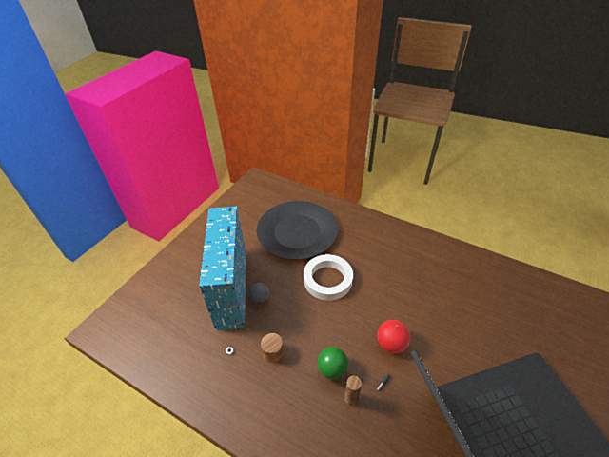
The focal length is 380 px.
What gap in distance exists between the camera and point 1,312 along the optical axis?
1.887 meters

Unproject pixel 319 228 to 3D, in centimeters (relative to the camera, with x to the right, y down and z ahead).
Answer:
(3.7, -0.1, 98.6)

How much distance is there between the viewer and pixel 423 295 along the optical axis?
0.840m

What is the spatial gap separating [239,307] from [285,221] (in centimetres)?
32.6

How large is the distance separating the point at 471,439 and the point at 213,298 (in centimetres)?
50.1

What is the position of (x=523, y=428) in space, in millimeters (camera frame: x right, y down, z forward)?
(366, 335, 635)

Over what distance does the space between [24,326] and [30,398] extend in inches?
15.43

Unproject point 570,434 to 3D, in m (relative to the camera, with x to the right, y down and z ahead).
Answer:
(0.440, 0.342, 0.628)

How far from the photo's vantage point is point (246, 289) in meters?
0.861

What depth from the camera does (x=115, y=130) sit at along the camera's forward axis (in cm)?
170.0

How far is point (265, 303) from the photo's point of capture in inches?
32.88

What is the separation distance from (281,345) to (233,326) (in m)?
0.121

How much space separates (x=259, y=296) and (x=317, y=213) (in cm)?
30.4

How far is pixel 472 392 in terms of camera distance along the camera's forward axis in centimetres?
68.0

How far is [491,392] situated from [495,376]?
34mm

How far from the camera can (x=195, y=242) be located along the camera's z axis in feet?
3.169

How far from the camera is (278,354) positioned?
72.3cm

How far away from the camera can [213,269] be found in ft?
2.310
